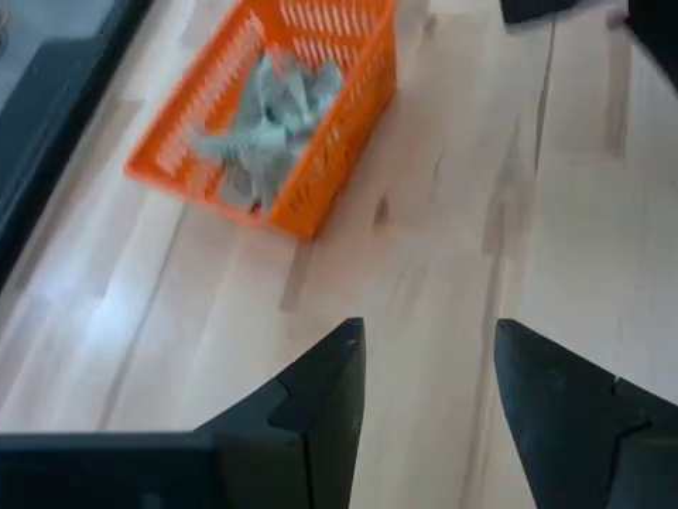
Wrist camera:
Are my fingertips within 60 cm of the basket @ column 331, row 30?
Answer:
yep
